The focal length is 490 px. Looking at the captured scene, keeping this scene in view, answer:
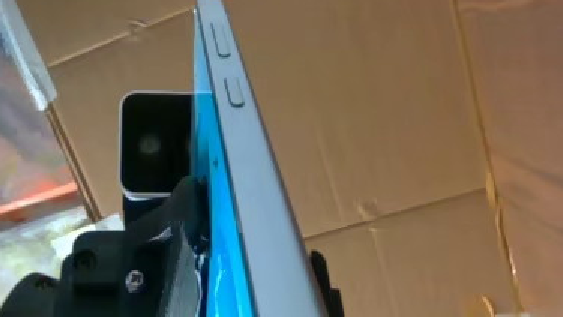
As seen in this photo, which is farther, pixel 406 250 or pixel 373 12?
pixel 406 250

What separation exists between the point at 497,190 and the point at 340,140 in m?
0.233

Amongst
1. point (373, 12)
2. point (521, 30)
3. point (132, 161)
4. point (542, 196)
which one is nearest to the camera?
point (132, 161)

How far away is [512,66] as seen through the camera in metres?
0.590

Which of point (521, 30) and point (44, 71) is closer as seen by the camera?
point (521, 30)

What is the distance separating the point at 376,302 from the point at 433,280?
0.095 meters

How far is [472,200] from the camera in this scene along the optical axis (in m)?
0.771

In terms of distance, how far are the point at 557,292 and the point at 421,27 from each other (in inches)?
14.96

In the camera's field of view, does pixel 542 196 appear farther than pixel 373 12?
No

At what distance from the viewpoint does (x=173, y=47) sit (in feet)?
2.308

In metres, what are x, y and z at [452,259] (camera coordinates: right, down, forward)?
(0.261, 0.158, 0.792)

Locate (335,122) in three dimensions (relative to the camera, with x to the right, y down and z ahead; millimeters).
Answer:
(75, -51, 738)

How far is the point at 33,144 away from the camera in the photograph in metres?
0.736

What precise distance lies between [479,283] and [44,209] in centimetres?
71.2

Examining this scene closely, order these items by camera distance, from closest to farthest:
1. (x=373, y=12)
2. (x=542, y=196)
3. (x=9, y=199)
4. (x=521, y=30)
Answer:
(x=521, y=30) < (x=542, y=196) < (x=373, y=12) < (x=9, y=199)

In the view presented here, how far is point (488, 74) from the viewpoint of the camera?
0.662 meters

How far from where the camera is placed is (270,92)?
725mm

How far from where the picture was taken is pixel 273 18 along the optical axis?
699 mm

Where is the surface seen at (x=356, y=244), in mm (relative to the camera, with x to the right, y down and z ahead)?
(115, 136, 786)

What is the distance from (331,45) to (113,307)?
0.605m

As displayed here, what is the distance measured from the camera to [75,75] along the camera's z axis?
709 mm

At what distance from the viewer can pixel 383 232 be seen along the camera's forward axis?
781mm

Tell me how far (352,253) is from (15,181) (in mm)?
562
